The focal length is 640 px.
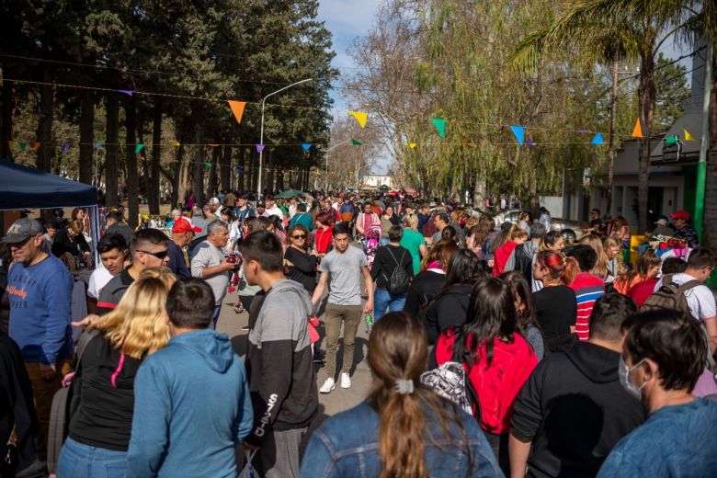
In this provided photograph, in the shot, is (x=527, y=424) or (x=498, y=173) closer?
(x=527, y=424)

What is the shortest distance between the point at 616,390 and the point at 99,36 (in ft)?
71.7

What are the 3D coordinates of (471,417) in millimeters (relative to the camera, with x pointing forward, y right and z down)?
(2188, 383, 608)

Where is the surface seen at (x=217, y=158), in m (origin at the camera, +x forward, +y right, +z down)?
(46.31, -10.16, -5.79)

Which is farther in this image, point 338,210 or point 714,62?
point 338,210

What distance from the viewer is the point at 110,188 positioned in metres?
27.7

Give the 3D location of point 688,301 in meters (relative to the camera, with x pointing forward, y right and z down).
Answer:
(4.97, 2.55, 0.49)

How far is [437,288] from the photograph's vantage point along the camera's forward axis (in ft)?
18.4

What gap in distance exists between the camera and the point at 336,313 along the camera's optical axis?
7.23 m

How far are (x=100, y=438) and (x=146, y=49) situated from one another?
22.9 meters

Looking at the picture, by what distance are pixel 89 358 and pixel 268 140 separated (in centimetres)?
4224

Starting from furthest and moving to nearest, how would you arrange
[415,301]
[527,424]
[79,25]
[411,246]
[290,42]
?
[290,42], [79,25], [411,246], [415,301], [527,424]

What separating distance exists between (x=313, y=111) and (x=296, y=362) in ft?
155

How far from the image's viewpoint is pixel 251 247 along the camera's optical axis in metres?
3.64

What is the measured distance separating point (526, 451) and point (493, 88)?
2308 cm

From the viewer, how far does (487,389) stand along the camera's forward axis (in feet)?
11.4

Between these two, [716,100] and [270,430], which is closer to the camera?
[270,430]

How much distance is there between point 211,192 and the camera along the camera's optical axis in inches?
1859

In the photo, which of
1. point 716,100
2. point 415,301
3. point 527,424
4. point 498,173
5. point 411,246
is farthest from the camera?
point 498,173

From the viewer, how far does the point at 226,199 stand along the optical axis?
23578mm

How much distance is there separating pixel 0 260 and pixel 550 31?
1231 cm

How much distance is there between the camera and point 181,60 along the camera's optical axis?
1018 inches

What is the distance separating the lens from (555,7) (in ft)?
79.1
